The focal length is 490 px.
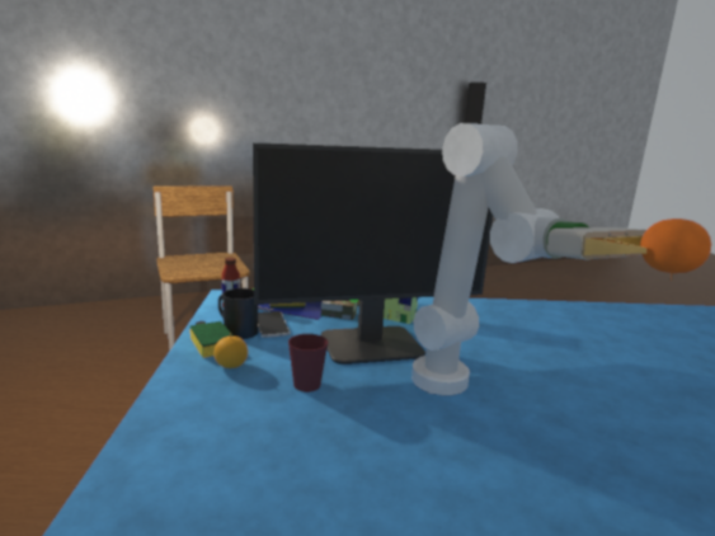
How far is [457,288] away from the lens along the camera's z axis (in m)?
0.91

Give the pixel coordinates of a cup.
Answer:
[307, 361]

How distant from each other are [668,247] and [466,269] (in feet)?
1.13

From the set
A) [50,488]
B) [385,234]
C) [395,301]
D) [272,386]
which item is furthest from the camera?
[50,488]

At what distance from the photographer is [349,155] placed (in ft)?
3.31

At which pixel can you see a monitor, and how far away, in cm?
(353, 235), 106.2 cm

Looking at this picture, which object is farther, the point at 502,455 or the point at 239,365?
the point at 239,365

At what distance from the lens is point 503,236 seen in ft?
2.81

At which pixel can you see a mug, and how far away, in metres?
[239,313], 1.129 metres

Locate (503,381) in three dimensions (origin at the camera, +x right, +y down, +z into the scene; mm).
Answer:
(304, 237, 1027)

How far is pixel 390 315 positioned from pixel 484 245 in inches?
12.40

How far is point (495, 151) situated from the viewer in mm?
815

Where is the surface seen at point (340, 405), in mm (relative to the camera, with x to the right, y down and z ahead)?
(-31, 255, 904)

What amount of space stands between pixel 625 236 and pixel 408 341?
572 mm

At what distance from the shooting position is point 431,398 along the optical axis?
0.95m

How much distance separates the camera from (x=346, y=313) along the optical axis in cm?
129.6

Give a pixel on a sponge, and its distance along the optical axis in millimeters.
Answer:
(208,337), 1077 millimeters

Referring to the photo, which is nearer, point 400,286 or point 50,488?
point 400,286

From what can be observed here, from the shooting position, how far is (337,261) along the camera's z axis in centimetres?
106.9

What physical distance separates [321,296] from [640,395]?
68.5cm

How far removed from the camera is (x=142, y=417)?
83.4 centimetres
